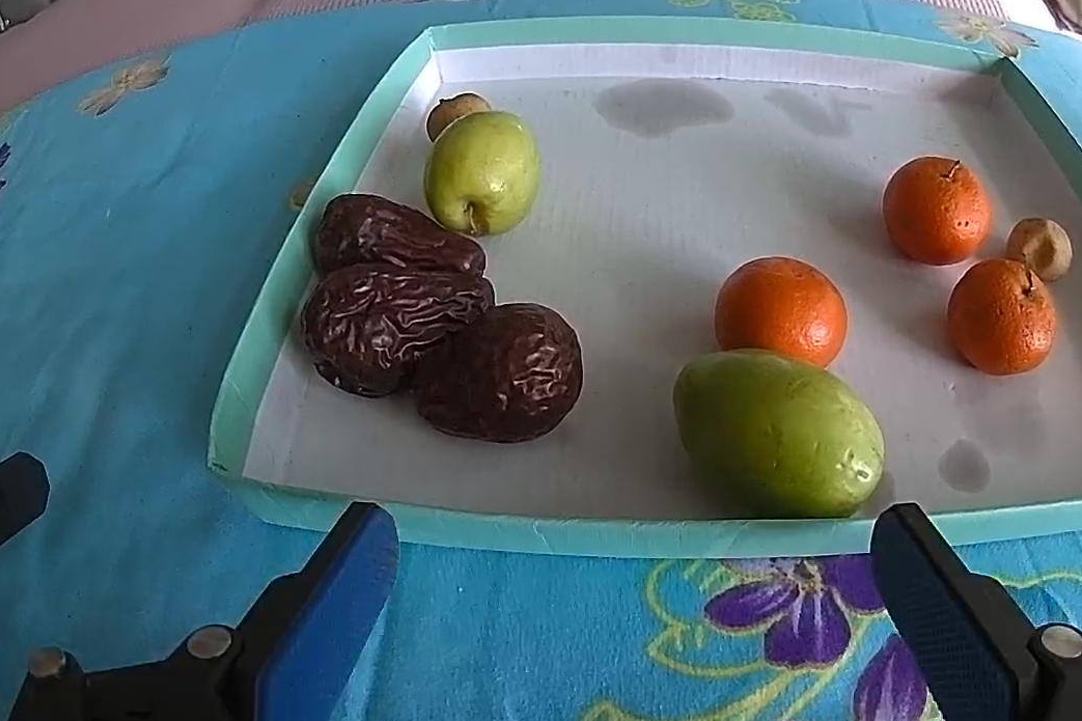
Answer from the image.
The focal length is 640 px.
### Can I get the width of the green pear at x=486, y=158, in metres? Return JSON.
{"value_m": 0.037}

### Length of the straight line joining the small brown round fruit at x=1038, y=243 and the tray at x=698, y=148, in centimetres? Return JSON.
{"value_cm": 13.7}

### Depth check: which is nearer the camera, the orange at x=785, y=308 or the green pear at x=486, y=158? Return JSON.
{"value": "orange"}

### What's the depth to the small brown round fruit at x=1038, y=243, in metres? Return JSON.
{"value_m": 0.190}

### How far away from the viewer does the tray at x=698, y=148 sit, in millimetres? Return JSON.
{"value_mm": 247}

